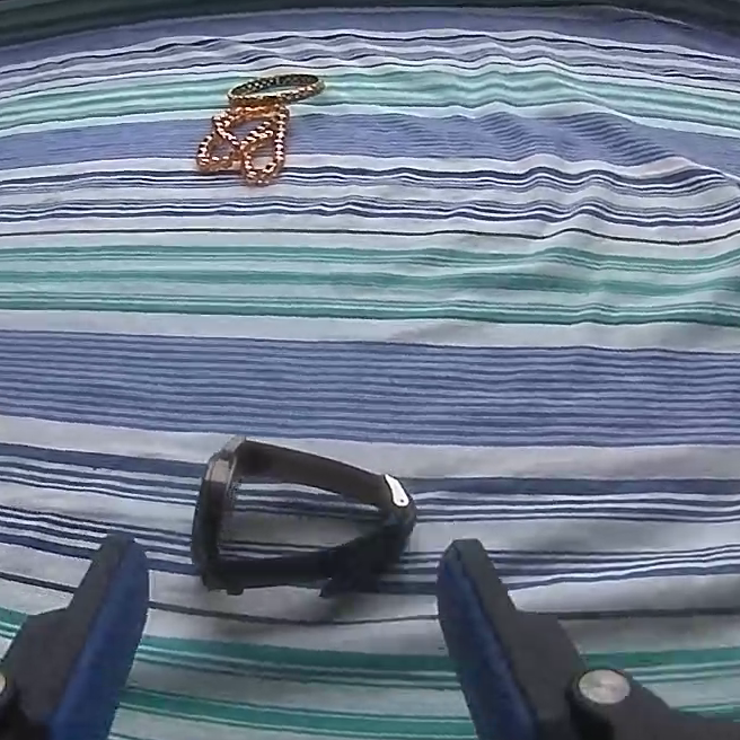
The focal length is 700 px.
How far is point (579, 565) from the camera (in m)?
0.22
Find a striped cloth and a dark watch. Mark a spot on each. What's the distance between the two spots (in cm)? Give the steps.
Striped cloth: at (685, 316), depth: about 28.1 cm
Dark watch: at (346, 565), depth: about 21.5 cm
Difference across the image: about 18.4 cm
Depth difference = 28.1 - 21.5 = 6.6 cm
Distance = sqrt(difference across the image^2 + depth difference^2) = sqrt(18.4^2 + 6.6^2) = 19.5 cm
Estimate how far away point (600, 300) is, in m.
0.30
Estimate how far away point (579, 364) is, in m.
0.27
